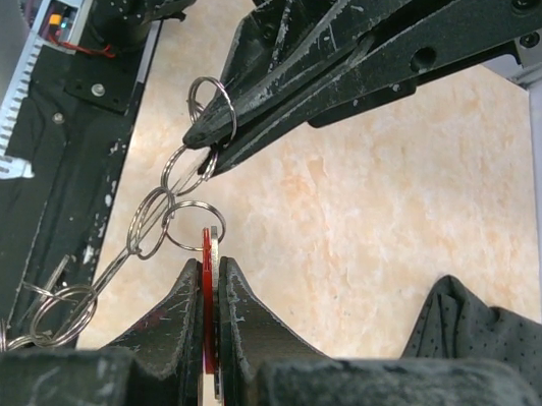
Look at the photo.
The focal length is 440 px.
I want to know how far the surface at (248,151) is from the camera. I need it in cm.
14.2
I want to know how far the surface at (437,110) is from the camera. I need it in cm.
75.2
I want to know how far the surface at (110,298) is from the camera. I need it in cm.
42.5
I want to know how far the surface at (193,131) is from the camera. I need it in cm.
14.2
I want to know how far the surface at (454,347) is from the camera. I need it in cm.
59.6
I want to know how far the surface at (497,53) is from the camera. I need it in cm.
17.8
